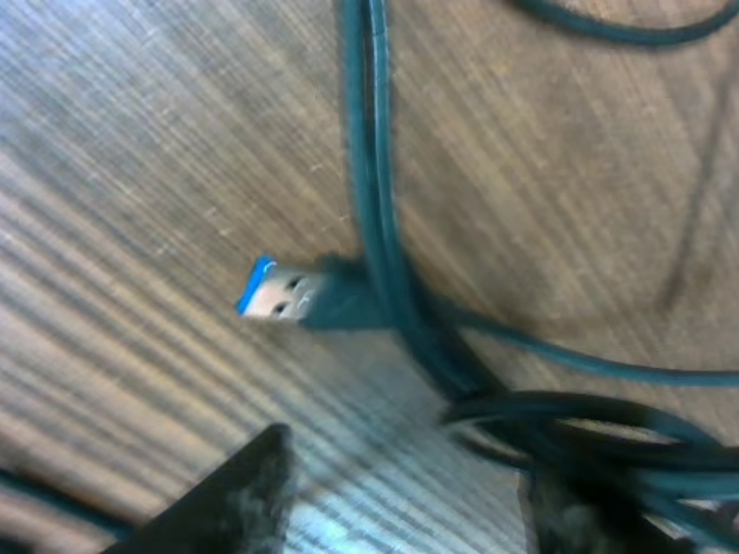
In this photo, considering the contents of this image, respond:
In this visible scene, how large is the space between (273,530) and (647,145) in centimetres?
11.8

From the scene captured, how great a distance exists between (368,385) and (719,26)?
4.75 inches

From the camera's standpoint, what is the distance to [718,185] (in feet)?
0.41

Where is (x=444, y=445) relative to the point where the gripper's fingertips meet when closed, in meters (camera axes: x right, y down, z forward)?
(0.012, 0.011, 0.037)

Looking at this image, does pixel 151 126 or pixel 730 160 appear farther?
pixel 730 160

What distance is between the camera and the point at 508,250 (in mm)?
118

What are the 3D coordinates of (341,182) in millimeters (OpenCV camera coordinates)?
(-6, -20, 104)

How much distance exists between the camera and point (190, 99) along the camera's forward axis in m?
0.09

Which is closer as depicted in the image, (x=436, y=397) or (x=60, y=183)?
(x=60, y=183)

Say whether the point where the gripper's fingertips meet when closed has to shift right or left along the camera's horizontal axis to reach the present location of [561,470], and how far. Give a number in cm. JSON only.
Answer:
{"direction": "right", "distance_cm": 2.2}

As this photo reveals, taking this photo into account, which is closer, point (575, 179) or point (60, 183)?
point (60, 183)

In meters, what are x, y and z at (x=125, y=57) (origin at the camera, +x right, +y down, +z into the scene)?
(-0.042, -0.038, 0.090)

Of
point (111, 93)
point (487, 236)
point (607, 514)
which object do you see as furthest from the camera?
point (487, 236)

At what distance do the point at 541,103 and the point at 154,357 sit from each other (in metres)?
0.10

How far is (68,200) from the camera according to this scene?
95 millimetres

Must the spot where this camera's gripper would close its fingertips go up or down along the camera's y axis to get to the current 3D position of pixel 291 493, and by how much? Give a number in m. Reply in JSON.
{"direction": "down", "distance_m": 0.020}

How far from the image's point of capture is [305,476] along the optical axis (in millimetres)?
125

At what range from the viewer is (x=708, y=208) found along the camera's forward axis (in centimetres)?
12.7

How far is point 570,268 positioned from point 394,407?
5.7 centimetres

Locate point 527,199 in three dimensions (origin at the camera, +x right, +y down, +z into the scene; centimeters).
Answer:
(3.7, -1.8, 11.4)

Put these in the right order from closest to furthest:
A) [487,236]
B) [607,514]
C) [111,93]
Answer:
[607,514] → [111,93] → [487,236]

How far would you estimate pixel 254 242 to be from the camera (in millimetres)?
104

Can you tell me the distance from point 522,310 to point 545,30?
0.212 feet

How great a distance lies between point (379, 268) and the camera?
11.1 cm

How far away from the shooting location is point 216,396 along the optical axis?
0.11 m

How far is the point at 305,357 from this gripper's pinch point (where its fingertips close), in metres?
0.03

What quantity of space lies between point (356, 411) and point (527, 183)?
0.223 ft
